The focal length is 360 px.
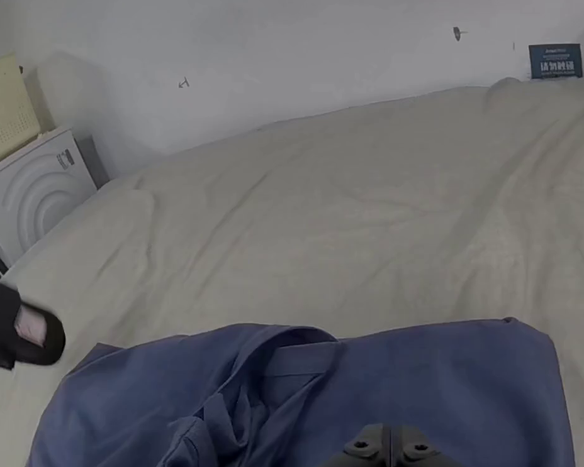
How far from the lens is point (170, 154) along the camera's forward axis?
1.492 m

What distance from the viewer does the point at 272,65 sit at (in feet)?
3.827

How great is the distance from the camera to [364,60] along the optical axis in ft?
3.479

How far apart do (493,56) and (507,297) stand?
101.6 cm

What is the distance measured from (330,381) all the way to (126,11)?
5.261ft

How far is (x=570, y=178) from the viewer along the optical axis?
31.1 centimetres

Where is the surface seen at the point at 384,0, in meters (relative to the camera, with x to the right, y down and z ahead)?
(0.236, -0.728, 0.940)

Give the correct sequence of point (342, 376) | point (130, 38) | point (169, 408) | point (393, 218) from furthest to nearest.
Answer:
point (130, 38) → point (393, 218) → point (169, 408) → point (342, 376)

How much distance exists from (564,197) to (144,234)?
63.4 cm

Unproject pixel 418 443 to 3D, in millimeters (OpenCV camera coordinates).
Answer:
(32, 57, 81)

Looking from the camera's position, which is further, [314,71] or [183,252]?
[314,71]

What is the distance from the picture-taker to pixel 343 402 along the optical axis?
0.592 feet

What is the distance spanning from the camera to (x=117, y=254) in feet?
1.953

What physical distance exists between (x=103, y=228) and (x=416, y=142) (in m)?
0.708

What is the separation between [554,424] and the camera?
117 mm

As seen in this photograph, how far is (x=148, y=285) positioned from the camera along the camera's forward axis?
1.481 feet

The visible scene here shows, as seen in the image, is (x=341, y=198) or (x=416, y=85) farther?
(x=416, y=85)

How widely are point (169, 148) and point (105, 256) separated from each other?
970 mm

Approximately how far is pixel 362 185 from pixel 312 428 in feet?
1.145

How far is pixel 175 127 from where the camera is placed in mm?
1422

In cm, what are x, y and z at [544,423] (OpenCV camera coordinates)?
(11.3, 8.9, 12.0)

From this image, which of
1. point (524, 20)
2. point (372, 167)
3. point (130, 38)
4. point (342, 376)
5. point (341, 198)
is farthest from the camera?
point (130, 38)

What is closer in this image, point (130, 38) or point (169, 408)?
point (169, 408)
